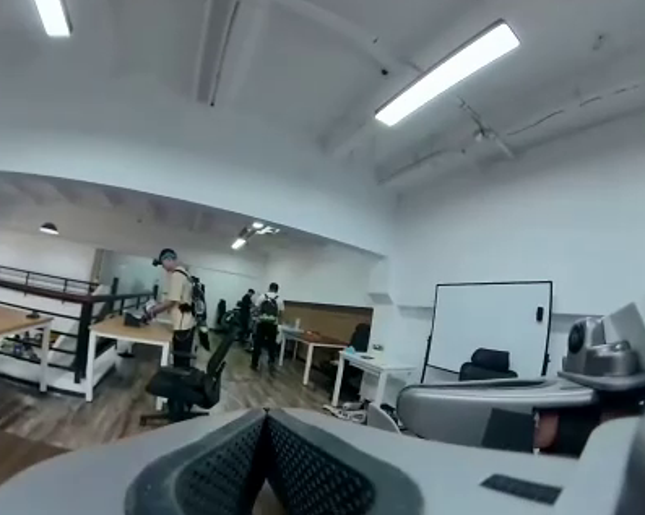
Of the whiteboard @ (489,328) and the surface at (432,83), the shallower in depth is the surface at (432,83).
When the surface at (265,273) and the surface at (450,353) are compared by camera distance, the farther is the surface at (265,273).
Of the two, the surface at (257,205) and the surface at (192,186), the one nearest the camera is the surface at (192,186).
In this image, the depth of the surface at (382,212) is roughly 3.56 meters.
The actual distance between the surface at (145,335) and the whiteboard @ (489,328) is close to 3.27 meters.
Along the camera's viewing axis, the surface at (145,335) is 1.82 meters out.
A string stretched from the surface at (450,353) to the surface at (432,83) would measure 2.37 meters.
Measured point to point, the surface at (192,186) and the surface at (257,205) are 0.72 meters apart.
